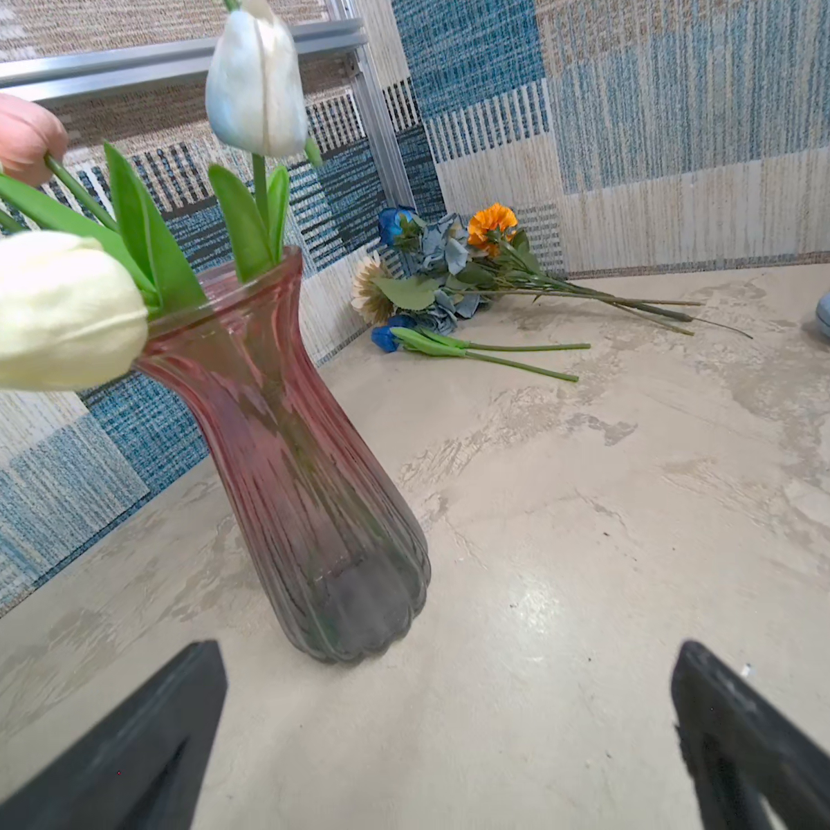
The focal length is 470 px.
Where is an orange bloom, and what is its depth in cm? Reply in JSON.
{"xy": [499, 217], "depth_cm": 63.7}
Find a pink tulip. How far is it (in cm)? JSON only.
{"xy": [5, 122], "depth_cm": 19.2}
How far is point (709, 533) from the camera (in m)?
0.285
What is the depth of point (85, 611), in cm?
40.4
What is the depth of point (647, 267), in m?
0.673
